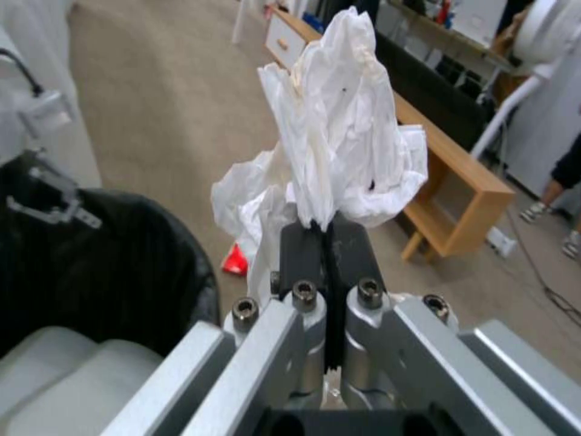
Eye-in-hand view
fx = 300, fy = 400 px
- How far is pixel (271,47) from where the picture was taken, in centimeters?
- 213.1 cm
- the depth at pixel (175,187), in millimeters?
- 1061 mm
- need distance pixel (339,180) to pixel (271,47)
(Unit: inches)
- 87.1 in
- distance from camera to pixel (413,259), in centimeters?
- 138.1 cm
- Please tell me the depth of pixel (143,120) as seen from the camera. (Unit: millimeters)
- 1258 mm
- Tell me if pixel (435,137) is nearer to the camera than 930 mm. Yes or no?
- No
